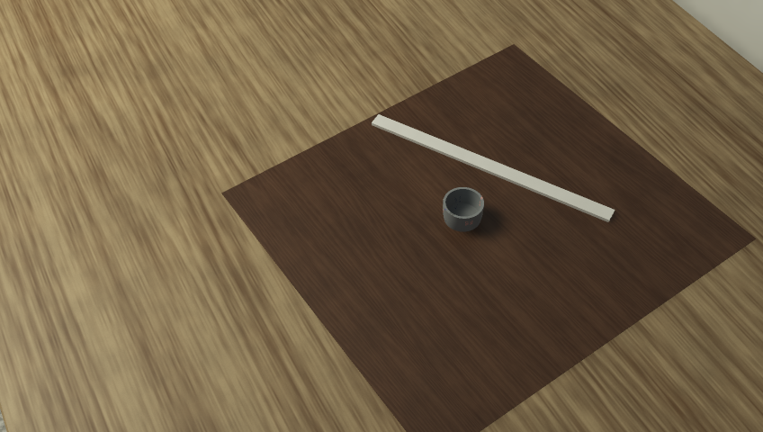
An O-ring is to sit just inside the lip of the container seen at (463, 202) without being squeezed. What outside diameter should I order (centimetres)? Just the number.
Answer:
4
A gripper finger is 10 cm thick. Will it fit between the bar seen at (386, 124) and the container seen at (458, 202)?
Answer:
No
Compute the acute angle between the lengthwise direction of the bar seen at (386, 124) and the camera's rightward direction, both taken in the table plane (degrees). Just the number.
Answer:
31
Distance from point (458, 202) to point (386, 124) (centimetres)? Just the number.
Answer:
14
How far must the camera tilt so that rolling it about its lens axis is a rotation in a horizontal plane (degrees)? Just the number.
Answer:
39
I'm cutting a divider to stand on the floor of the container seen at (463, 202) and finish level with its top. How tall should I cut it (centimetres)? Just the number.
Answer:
2
